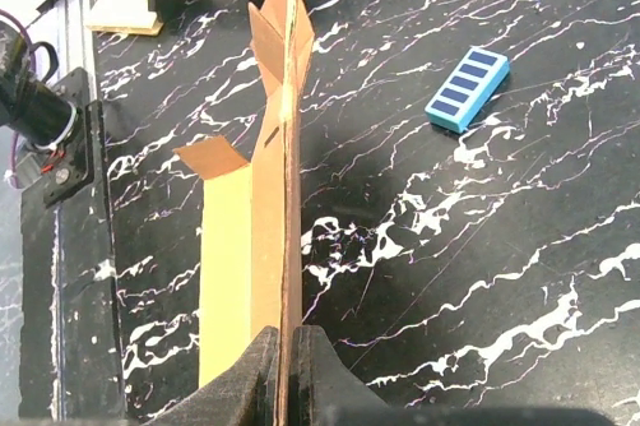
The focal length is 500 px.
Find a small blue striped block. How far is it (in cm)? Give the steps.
Location: (471, 84)
Edges: (440, 125), (494, 54)
Span in the image = √((494 − 440)² + (125 − 54)²) = 89 px
True span ≈ 6.0 cm
Distance from the camera = focal length × true span / span in the image = 500 × 6.0 / 89 = 33.7 cm
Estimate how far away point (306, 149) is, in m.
0.41
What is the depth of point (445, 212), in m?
0.33
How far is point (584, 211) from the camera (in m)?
0.29
